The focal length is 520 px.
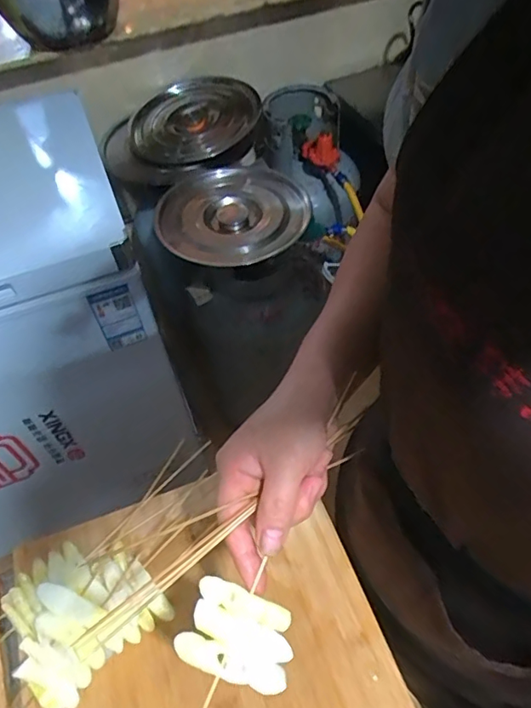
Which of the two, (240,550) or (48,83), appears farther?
(48,83)

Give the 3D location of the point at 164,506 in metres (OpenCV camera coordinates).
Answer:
(-0.099, 0.150, 0.509)

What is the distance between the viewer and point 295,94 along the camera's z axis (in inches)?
56.80

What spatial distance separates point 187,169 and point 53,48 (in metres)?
0.416

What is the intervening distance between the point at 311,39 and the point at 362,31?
0.770ft

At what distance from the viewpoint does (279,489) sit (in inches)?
12.59

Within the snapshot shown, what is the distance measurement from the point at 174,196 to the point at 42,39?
1.594 feet

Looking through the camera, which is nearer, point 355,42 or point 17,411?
point 17,411

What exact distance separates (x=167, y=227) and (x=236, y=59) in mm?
562

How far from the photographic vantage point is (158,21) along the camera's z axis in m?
1.341

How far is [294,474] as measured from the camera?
1.068 feet

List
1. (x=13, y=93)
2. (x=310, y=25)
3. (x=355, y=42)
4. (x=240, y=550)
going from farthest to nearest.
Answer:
(x=355, y=42) → (x=310, y=25) → (x=13, y=93) → (x=240, y=550)

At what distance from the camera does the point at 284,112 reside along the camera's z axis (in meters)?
1.421

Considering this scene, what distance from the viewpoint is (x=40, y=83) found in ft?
3.774

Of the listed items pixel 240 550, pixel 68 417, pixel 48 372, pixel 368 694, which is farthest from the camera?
pixel 68 417

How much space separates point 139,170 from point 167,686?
123.8cm

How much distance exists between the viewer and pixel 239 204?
106.5 cm

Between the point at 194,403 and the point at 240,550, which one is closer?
the point at 240,550

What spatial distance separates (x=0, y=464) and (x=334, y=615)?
83.1 cm

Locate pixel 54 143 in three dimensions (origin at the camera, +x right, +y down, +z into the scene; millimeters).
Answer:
(-412, -412, 1011)

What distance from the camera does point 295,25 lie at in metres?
1.342

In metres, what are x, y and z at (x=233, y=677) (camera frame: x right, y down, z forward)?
(-0.018, 0.182, 0.290)

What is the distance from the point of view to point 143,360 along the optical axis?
0.970 meters
